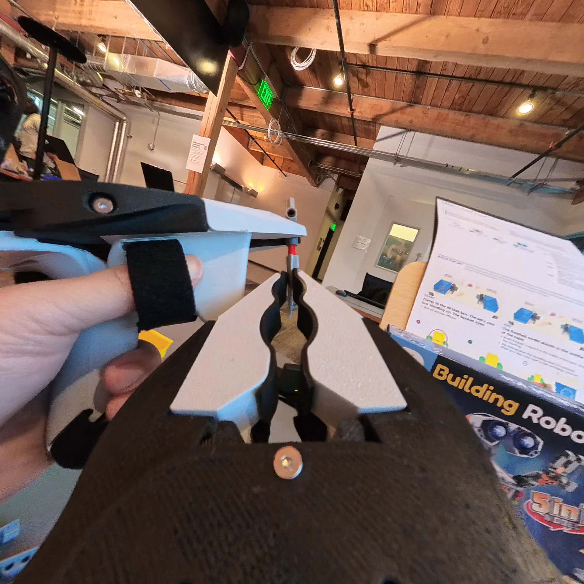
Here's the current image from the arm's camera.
farthest of the spot at pixel x=333, y=34 and the spot at pixel x=371, y=218: The spot at pixel x=371, y=218.
nearest to cam (the spot at pixel x=285, y=17|the spot at pixel x=236, y=271): The spot at pixel x=236, y=271.
the spot at pixel x=236, y=271 ↔ the spot at pixel x=371, y=218 distance: 4.7 m.
range to the spot at pixel x=414, y=149: 4.1 m.
